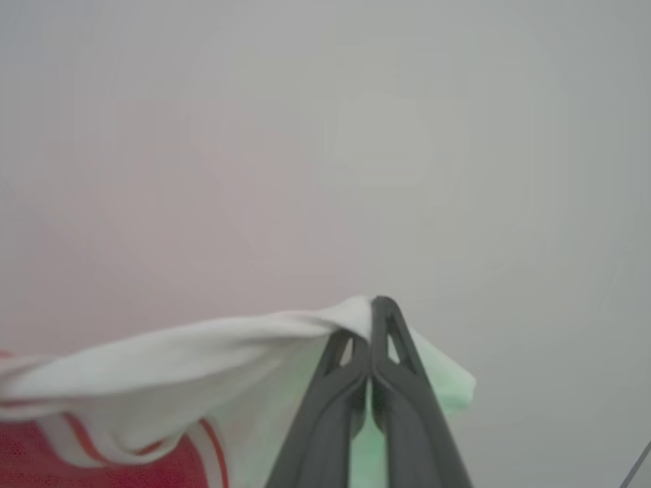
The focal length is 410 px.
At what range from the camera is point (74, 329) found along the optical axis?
354mm

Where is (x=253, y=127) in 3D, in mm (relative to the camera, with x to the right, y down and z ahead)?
(-60, -98, 349)

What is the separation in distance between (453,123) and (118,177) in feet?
0.883

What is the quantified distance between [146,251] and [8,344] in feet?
0.511

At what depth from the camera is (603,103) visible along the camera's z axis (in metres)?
0.327

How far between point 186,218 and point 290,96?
5.18 inches

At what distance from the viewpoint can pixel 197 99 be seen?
350 mm

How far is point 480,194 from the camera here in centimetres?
33.7

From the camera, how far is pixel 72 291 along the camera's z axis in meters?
0.343

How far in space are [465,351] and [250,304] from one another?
175mm

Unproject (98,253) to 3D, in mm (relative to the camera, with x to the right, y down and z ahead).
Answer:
(-174, 7, 331)

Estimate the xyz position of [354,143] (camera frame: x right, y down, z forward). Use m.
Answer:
(0.024, -0.084, 0.344)

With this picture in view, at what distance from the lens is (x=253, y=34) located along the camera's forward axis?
34.9cm

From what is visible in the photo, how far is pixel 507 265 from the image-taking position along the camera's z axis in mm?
304

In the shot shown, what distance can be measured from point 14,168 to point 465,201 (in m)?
0.352

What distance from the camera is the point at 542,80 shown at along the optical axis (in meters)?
0.334

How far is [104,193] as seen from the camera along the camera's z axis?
1.055 ft

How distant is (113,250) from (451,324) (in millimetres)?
268
